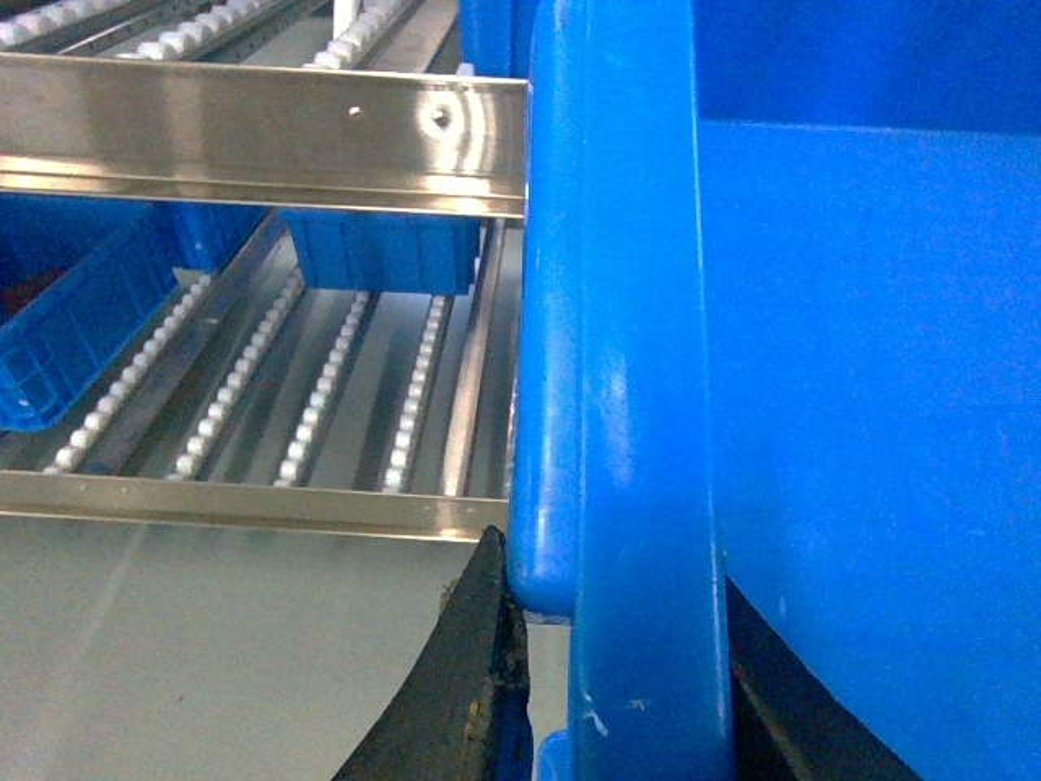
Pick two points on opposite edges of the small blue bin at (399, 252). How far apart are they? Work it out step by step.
Physical size: about 29.5 cm
Opposite edges: (296, 248), (475, 256)
Size in the image = sqrt((475 - 296)^2 + (256 - 248)^2) = 179 px
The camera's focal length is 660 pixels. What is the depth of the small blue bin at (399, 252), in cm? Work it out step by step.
Depth = focal length * physical size / size in the image = 660 * 29.5 / 179 = 108.8 cm
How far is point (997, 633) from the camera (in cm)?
21.3
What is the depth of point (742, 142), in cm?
27.5
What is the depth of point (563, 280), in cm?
7.7
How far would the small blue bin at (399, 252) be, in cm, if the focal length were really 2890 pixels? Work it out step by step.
Depth = focal length * physical size / size in the image = 2890 * 29.5 / 179 = 476.3 cm
